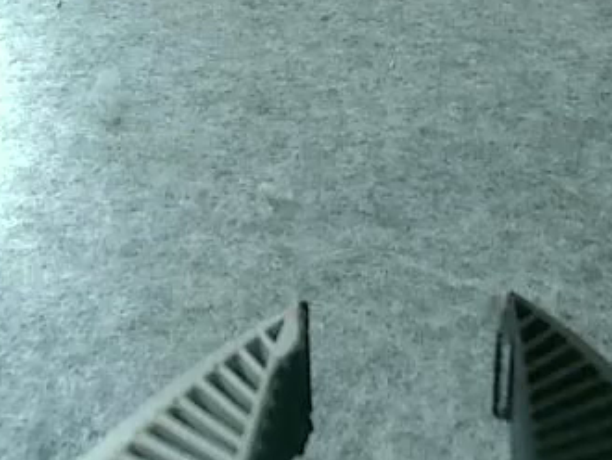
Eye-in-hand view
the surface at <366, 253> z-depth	272 mm
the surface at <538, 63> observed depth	332 mm
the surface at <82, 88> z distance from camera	350 mm
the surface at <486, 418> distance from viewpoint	227 mm
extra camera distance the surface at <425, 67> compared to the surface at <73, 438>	95 mm
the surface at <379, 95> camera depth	327 mm
